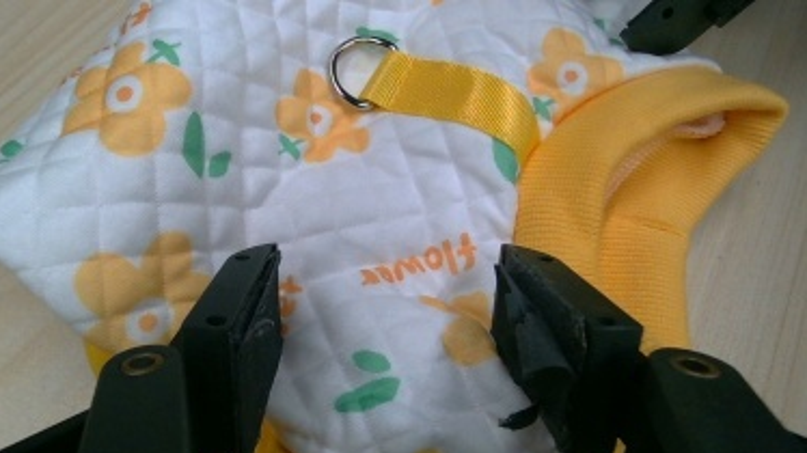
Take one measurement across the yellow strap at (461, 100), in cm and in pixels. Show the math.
Real span ≈ 4.3 cm
Endpoints: (378, 68), (539, 131)
Span in pixels = √((539 - 378)² + (131 - 68)²) = 173 px
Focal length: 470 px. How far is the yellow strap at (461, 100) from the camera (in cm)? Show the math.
Distance = focal length × real span / span in pixels = 470 × 4.3 / 173 = 11.7 cm
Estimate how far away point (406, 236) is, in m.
0.102
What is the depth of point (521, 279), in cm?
8.5
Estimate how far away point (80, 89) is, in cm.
10.3
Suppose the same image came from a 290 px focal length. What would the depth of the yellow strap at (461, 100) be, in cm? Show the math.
Distance = focal length × real span / span in pixels = 290 × 4.3 / 173 = 7.2 cm
